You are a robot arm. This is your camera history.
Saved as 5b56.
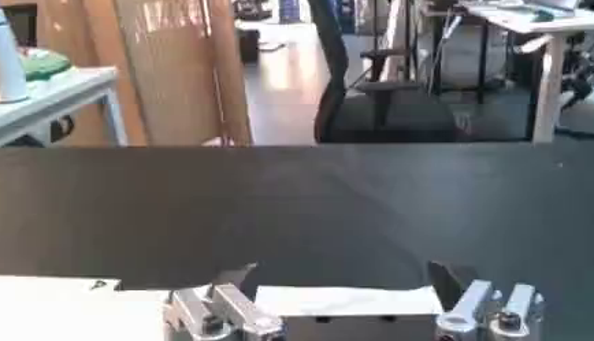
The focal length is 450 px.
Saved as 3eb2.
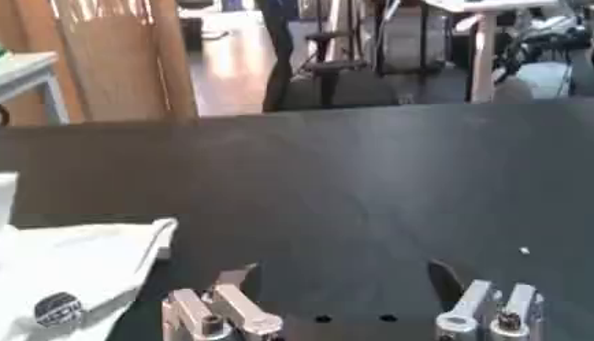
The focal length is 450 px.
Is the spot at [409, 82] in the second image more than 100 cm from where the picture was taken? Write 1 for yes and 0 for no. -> 1
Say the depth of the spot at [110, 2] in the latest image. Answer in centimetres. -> Approx. 233 cm.
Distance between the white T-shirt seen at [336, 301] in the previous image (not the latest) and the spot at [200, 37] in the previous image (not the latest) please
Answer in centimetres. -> Approx. 244 cm.
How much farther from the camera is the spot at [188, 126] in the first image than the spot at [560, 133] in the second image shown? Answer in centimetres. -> 208 cm.
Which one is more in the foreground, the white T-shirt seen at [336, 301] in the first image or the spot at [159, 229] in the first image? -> The white T-shirt seen at [336, 301] in the first image.
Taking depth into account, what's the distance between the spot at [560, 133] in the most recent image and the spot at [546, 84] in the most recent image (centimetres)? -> Approx. 234 cm.
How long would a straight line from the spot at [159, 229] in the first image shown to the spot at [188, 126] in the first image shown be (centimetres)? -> Approx. 223 cm.
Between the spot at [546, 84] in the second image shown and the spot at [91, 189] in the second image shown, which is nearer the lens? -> The spot at [91, 189] in the second image shown.
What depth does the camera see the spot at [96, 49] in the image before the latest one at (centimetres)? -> Approx. 259 cm.
